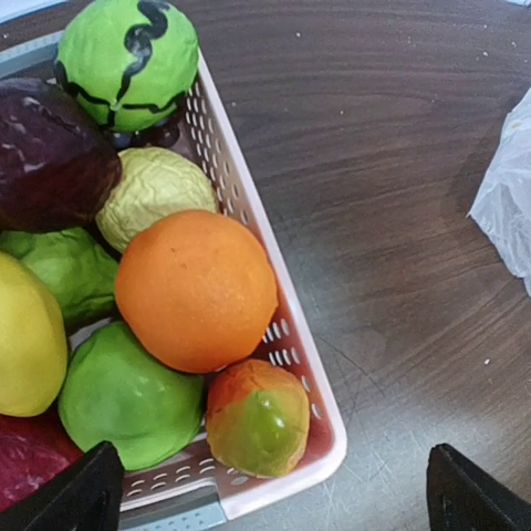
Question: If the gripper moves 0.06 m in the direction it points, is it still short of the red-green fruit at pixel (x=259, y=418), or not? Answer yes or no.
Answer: No.

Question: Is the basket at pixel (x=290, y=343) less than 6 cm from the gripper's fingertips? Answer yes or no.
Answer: No.

